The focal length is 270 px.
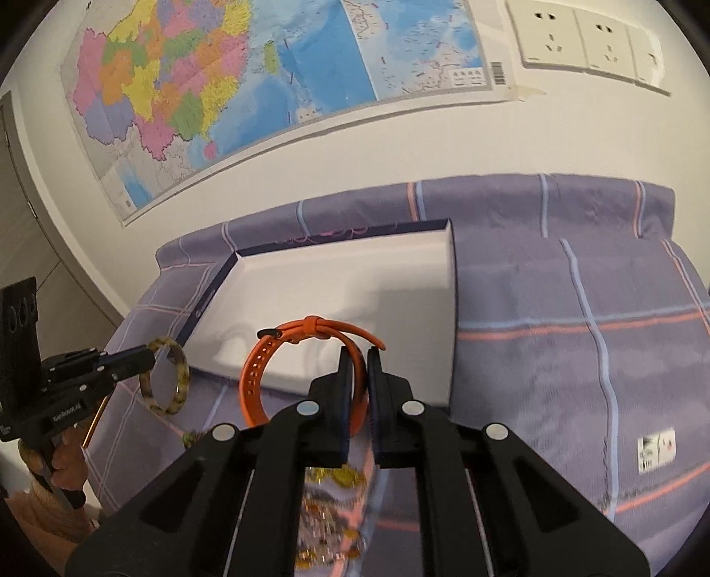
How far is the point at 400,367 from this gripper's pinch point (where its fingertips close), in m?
0.084

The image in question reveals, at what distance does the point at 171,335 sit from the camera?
1.092ft

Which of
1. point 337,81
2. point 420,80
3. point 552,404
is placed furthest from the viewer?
point 337,81

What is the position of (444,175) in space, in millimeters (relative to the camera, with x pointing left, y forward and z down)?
(-110, 314, -140)

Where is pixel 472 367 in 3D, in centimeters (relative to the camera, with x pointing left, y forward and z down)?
(-8.6, 18.5, 6.0)

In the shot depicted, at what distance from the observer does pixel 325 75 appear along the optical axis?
253 millimetres

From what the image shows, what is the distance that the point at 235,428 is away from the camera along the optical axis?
6.7 cm

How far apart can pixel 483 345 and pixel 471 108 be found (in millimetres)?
257

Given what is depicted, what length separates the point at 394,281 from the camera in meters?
0.269

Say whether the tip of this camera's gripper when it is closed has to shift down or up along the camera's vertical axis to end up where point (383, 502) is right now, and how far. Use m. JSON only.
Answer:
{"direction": "down", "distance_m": 0.101}

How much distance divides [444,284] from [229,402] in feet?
0.772

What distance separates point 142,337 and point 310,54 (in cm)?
49.7

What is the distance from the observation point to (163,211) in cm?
49.8

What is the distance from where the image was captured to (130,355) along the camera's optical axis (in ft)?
0.497

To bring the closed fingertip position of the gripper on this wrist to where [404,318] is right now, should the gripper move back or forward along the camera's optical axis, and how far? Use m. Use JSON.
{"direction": "forward", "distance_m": 0.105}

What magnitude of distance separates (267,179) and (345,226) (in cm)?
14.8

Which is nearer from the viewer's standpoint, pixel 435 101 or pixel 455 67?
pixel 455 67

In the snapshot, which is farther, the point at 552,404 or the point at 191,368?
the point at 191,368

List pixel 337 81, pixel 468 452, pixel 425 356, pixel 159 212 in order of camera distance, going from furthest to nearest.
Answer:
1. pixel 159 212
2. pixel 337 81
3. pixel 425 356
4. pixel 468 452

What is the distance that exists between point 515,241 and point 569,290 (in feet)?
0.283

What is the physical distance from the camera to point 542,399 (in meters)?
0.143

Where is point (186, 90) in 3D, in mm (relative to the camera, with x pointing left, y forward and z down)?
(269, 281, -306)

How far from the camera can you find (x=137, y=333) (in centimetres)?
36.9

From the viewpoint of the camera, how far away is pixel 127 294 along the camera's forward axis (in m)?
0.987

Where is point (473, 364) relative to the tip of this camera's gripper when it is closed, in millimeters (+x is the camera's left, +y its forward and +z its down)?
(-86, 57, 22)

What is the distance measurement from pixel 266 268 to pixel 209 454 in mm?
326

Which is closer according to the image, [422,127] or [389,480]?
[389,480]
